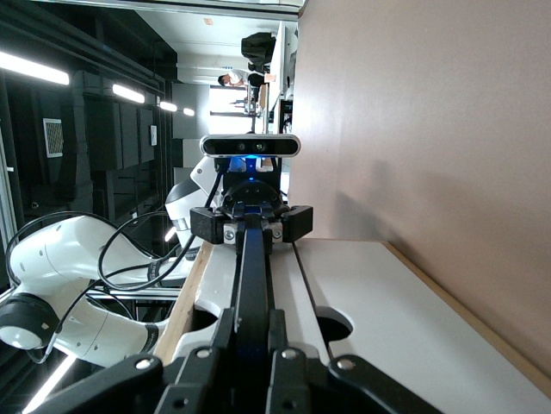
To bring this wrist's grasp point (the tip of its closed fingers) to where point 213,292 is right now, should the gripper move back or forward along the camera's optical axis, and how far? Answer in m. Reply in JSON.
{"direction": "forward", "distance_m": 0.068}

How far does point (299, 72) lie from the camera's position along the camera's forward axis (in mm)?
1201

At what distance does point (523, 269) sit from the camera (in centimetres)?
19.4

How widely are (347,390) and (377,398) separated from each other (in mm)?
10

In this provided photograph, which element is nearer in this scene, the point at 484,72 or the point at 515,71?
the point at 515,71

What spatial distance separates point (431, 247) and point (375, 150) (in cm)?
17.8

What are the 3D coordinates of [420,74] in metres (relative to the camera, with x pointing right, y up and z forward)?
(0.140, 0.131, 0.323)

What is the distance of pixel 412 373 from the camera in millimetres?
168

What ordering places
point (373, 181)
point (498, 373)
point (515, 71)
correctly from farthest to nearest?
point (373, 181) > point (515, 71) > point (498, 373)

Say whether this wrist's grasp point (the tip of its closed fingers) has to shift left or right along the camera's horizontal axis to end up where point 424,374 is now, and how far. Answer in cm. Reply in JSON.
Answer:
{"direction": "right", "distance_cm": 8.6}

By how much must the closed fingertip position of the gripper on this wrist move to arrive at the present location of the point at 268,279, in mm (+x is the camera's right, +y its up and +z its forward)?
(4, 8, 82)

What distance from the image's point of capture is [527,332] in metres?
0.190

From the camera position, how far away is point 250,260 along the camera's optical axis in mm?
200

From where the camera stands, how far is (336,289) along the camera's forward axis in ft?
0.828

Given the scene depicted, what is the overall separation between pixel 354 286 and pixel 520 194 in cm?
12.6

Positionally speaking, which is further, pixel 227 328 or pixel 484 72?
pixel 484 72

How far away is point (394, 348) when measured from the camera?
0.612 ft

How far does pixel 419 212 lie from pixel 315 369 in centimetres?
24.1

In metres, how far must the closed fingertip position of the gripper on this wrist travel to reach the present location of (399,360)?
0.080

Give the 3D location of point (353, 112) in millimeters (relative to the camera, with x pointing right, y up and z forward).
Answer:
(122, 155, 537)

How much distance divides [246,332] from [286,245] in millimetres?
196

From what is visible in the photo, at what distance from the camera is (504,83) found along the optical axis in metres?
0.213

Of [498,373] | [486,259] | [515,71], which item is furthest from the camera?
[486,259]

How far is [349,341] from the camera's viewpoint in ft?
0.629

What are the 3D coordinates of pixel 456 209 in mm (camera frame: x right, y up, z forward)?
(140, -1, 260)

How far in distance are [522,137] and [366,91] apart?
12.09 inches

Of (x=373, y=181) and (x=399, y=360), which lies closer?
(x=399, y=360)
